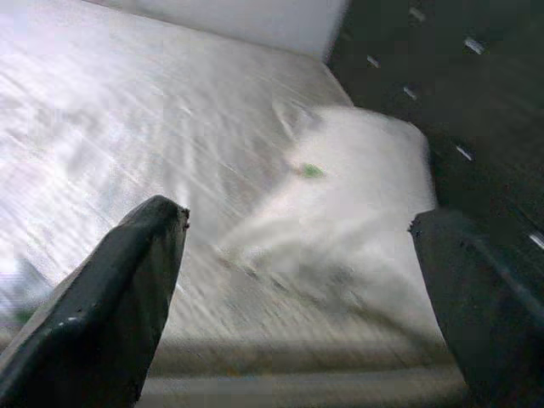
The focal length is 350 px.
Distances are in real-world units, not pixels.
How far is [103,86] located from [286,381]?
84.8cm

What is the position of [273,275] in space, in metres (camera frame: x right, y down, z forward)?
(0.004, 0.120, 0.562)

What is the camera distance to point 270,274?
563 mm

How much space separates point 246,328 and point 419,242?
0.451 m

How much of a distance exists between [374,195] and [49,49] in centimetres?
101.0

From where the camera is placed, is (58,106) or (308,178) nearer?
(308,178)

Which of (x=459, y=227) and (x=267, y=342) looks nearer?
(x=459, y=227)

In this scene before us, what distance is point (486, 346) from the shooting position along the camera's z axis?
0.235 feet

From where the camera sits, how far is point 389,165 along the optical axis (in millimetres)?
662

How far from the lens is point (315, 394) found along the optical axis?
55.7 centimetres

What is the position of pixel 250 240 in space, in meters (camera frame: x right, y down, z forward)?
(-0.034, 0.063, 0.566)

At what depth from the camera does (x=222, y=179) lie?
75.7 centimetres

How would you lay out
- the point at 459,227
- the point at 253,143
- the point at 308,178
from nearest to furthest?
the point at 459,227 < the point at 308,178 < the point at 253,143

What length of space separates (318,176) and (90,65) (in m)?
0.787

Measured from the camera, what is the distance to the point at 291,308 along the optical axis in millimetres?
557

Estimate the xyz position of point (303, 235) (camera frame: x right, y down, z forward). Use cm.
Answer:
(5.1, 5.2, 53.7)

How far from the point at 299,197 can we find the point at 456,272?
50.7 cm

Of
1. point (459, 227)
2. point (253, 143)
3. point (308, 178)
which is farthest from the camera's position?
point (253, 143)

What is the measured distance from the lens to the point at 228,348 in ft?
1.589

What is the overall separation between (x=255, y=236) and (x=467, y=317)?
493 millimetres

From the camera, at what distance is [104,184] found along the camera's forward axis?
2.146 feet

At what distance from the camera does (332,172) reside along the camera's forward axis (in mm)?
622
